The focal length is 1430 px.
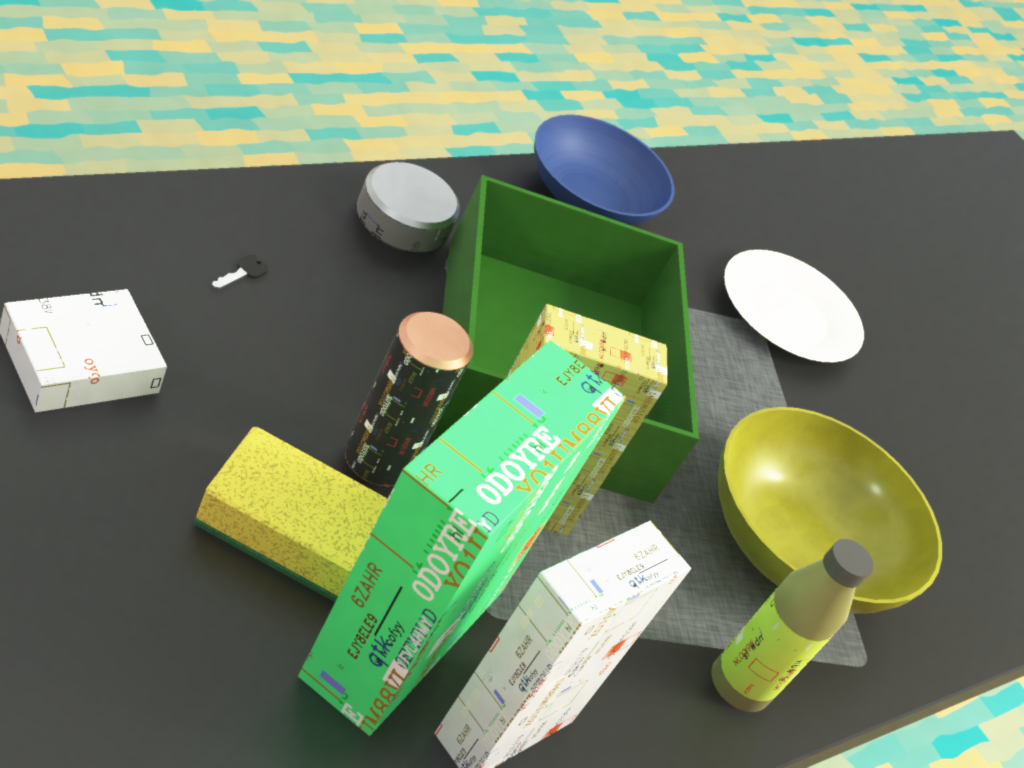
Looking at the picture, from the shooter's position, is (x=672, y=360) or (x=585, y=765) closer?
(x=585, y=765)

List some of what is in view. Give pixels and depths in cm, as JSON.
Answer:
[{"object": "bottle", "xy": [791, 627], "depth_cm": 95.9}, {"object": "box", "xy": [457, 532], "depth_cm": 76.5}]

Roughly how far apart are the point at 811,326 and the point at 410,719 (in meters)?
0.639

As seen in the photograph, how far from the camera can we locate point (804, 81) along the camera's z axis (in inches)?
140.26

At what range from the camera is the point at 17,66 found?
8.108 feet

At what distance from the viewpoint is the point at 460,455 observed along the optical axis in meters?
0.785

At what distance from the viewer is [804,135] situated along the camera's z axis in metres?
3.371

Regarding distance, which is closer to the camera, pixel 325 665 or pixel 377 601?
pixel 377 601

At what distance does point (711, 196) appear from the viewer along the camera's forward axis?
1.473 meters

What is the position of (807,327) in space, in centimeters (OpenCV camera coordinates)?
(28.2, -5.4, 137.0)

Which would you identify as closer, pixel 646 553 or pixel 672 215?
pixel 646 553

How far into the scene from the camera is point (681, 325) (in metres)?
1.174

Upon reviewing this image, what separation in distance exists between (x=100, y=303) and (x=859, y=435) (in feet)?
2.014

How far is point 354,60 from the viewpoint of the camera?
2874 mm

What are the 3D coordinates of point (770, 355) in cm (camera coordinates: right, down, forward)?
(23.9, -2.6, 132.3)

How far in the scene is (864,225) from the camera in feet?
5.087

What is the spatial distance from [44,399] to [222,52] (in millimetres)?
1894

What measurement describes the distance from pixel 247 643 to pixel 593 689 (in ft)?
0.729
